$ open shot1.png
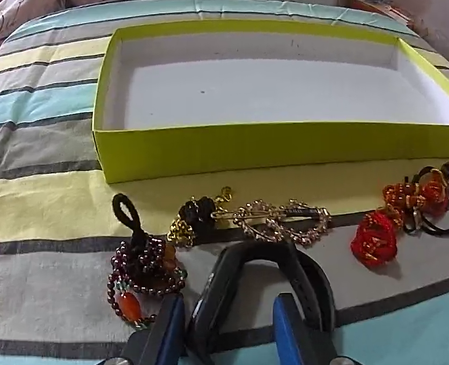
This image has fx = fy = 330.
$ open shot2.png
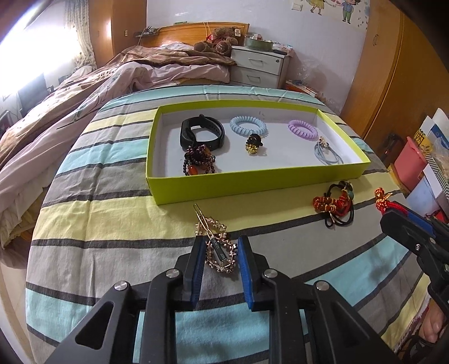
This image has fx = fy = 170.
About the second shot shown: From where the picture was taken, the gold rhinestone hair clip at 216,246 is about 12.8 centimeters away.
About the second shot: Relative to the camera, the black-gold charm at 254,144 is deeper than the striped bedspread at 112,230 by 6.6 centimeters.
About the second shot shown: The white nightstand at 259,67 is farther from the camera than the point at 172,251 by 83.2 centimeters.
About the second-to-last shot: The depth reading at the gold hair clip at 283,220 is 16.1 centimeters.
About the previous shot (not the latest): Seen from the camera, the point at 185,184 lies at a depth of 17.2 centimeters.
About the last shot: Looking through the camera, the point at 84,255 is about 10.8 centimeters away.
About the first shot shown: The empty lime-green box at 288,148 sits 17.3 centimeters from the camera.
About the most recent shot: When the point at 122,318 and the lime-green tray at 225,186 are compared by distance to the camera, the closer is the point at 122,318.
